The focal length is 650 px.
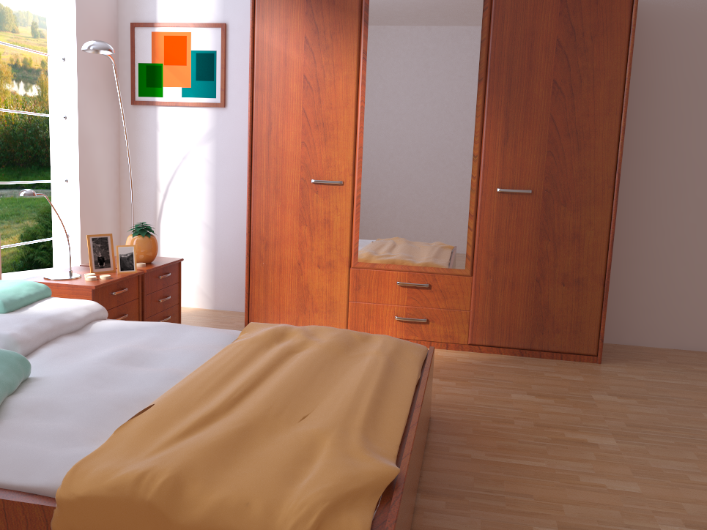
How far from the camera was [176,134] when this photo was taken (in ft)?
13.9

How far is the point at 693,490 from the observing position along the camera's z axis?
214 centimetres

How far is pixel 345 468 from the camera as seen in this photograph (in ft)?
4.82

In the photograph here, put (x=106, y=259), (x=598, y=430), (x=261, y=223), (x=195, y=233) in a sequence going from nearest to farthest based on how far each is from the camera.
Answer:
(x=598, y=430)
(x=106, y=259)
(x=261, y=223)
(x=195, y=233)

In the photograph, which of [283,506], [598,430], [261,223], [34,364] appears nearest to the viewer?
[283,506]

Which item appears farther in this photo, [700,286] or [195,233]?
[195,233]

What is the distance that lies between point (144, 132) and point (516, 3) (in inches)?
96.7

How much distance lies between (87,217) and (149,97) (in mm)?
882

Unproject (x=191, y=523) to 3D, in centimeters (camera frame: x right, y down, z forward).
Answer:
(-33, 52, 131)

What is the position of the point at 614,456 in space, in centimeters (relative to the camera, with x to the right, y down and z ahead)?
(95, 70, 237)

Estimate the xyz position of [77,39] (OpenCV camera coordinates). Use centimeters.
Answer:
(-161, -132, 378)

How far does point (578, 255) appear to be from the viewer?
3.45 m

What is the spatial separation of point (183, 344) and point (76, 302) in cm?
56

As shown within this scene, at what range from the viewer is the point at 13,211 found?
216 inches

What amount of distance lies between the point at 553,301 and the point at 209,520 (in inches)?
103

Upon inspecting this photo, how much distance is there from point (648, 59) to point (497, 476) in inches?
105

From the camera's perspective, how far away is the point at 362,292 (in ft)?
12.1

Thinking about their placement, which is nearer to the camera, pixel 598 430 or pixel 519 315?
pixel 598 430

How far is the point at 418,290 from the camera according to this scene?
3637 mm

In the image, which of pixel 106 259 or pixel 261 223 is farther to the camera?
pixel 261 223

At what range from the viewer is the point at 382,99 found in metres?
3.51

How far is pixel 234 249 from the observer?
4282 mm

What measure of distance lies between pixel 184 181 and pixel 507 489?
299 centimetres
